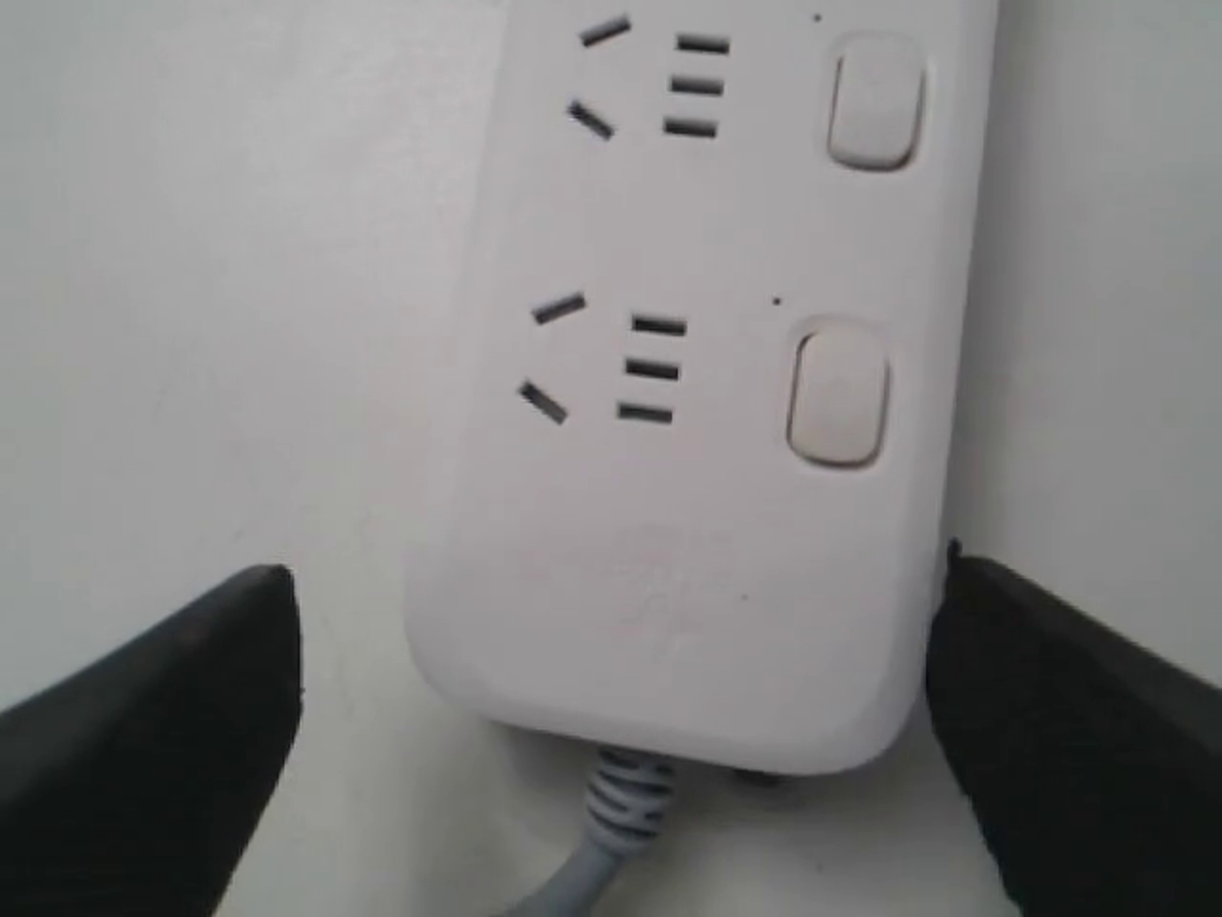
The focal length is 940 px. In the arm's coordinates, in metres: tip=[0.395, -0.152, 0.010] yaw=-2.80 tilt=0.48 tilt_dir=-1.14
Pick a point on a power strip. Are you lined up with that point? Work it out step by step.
Power strip: pixel (676, 553)
Where the gripper would land: (620, 665)
Offset right in the image ≈ 0.007 m
Offset up in the image ≈ 0.014 m
Image right, in the arm's axes = (cos(yaw), sin(yaw)) = (cos(-2.80), sin(-2.80)) = (-0.942, -0.335)
Image up, in the arm's axes = (-sin(yaw), cos(yaw)) = (0.335, -0.942)
Move = offset right × image right + offset up × image up = 0.007 × (-0.942, -0.335) + 0.014 × (0.335, -0.942) = (-0.002, -0.016) m
Goal = tip + move = (0.395, -0.152) + (-0.002, -0.016) = (0.393, -0.168) m
Length of the move = √((-0.002)² + (-0.016)²) = 0.016 m
Lined up (within 0.02 m)? 0.016 < 0.02, so yes
